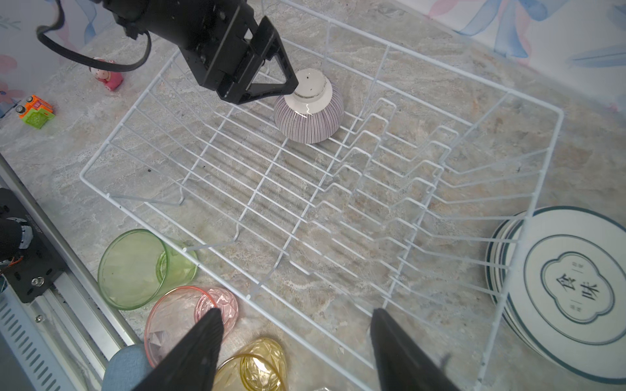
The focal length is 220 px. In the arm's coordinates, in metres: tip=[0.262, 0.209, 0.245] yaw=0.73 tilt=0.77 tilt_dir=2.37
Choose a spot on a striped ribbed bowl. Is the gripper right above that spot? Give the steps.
Striped ribbed bowl: at (305, 128)
Where the gripper would land: (304, 283)
Gap right in the image ≈ 0.004 m
Gap up in the image ≈ 0.201 m
Image right, in the arm's axes = (cos(yaw), sin(yaw)) = (cos(0.73), sin(0.73)) = (0.745, 0.667)
Image up, in the arm's axes = (-sin(yaw), cos(yaw)) = (-0.667, 0.745)
Move = gap right * image right + gap up * image up = 0.004 * (0.745, 0.667) + 0.201 * (-0.667, 0.745) = (-0.131, 0.152) m
Goal = tip + move = (0.262, 0.209) + (-0.131, 0.152) = (0.131, 0.361) m
Distance to move = sqrt((-0.131)^2 + 0.152^2) = 0.201 m
Lined up (within 0.02 m)? 0.201 >= 0.02, so no
